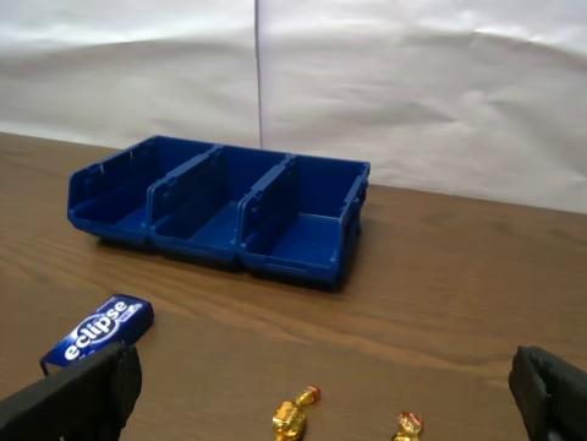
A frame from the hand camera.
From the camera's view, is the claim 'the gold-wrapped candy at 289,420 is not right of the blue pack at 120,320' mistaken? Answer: yes
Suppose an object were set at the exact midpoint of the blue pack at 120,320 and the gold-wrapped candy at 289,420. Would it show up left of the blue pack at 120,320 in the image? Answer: no
